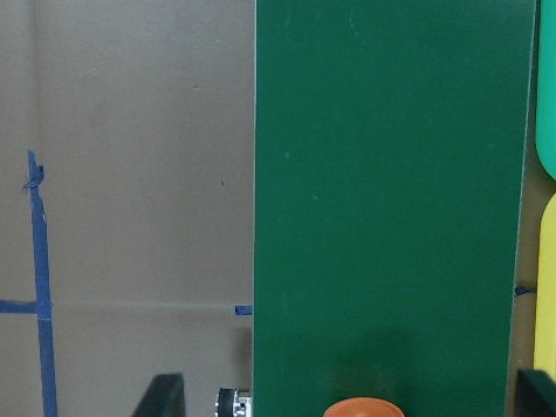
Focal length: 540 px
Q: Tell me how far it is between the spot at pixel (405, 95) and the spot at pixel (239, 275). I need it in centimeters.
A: Around 17.7 cm.
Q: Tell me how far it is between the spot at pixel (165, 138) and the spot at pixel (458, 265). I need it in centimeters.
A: Around 20.8 cm.
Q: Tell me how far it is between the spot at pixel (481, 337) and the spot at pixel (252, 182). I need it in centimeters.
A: Around 17.6 cm.
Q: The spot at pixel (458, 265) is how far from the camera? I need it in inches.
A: 11.9 in or so.
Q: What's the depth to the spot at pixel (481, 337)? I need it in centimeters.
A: Maybe 30.8 cm.
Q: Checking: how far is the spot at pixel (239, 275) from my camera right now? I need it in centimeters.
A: It's about 38.8 cm away.
